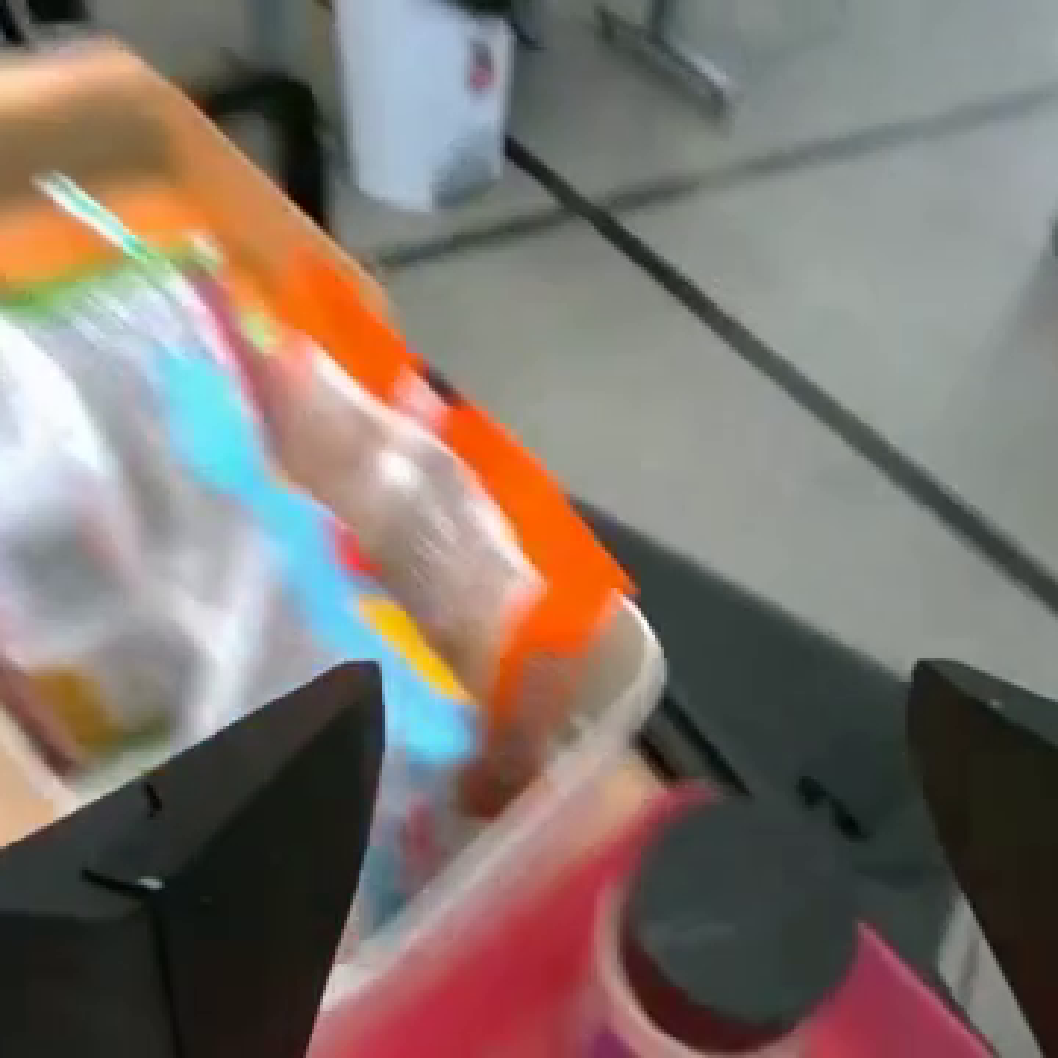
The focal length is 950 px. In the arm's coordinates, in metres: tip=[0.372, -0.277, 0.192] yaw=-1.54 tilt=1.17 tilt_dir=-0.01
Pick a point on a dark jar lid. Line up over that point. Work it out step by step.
Dark jar lid: pixel (733, 909)
Going straight down, the gripper lands: below the picture
Gap right in the picture ~ 0.028 m
Gap up in the picture ~ 0.010 m
Picture right, in the arm's axes = (cos(yaw), sin(yaw)) = (cos(-1.54), sin(-1.54)) = (0.031, -1.000)
Picture up, in the arm's axes = (-sin(yaw), cos(yaw)) = (1.000, 0.031)
Move = gap right * picture right + gap up * picture up = 0.028 * (0.031, -1.000) + 0.010 * (1.000, 0.031) = (0.011, -0.028) m
Target = tip + move = (0.372, -0.277) + (0.011, -0.028) = (0.383, -0.305) m
Length of the move = sqrt(0.011**2 + (-0.028)**2) = 0.030 m
Lined up before the move (within 0.02 m)? 0.030 >= 0.02, so no
